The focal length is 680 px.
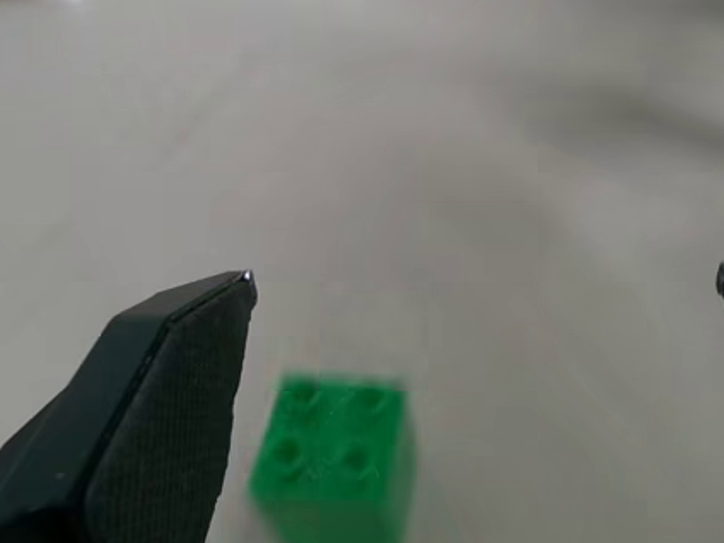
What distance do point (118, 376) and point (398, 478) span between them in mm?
106

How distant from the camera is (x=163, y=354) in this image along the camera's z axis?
73 millimetres

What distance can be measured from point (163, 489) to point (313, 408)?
0.095m

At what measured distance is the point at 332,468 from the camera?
15.5cm

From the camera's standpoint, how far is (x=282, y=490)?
0.155 m

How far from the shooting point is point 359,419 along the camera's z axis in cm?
16.1

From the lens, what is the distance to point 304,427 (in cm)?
16.2

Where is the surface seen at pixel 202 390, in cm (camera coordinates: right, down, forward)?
(-1.9, 1.4, 8.2)

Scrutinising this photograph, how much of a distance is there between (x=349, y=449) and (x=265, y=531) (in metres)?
0.043

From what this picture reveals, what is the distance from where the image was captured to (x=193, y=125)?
1.038 ft

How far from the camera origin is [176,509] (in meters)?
0.074

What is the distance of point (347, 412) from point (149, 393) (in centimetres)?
9.8

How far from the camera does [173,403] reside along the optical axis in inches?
2.91

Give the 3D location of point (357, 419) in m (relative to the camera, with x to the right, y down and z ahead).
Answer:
(-0.001, 0.035, 0.161)

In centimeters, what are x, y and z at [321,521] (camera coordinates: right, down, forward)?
(-0.9, 5.8, 15.9)

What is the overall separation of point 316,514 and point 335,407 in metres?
0.025

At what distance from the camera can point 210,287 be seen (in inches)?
3.67
